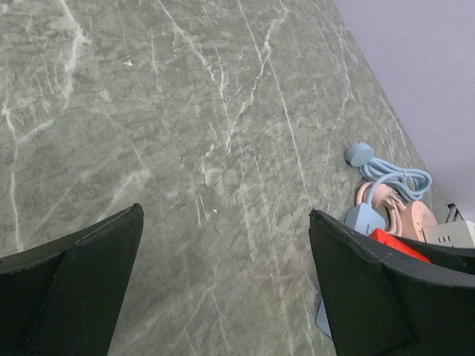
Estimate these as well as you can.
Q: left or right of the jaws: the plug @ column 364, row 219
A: right
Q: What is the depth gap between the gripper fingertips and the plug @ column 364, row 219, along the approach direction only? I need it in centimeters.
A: 12.0 cm
